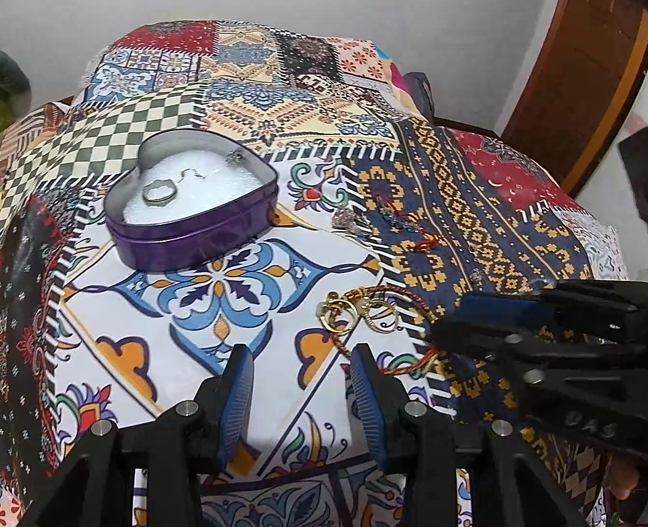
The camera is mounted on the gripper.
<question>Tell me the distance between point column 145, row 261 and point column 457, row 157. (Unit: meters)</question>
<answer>0.289 m</answer>
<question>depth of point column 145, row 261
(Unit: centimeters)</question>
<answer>13.5 cm</answer>
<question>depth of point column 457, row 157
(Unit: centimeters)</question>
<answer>27.2 cm</answer>
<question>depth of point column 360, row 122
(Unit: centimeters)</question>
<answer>25.3 cm</answer>
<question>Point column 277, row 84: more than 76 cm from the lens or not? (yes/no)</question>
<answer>No</answer>
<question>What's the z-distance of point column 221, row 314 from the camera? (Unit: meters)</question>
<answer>0.133 m</answer>
